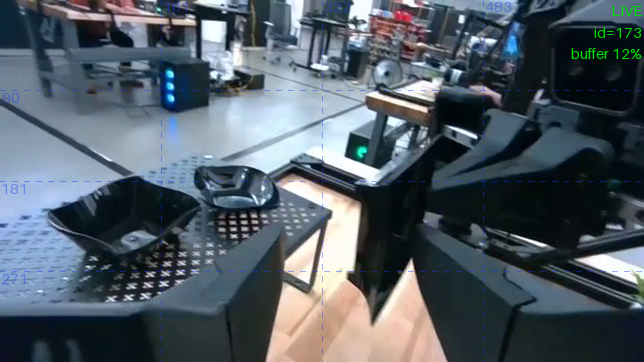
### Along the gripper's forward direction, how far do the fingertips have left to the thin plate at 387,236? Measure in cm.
Roughly 0.9 centimeters.

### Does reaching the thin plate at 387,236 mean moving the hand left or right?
The answer is right.

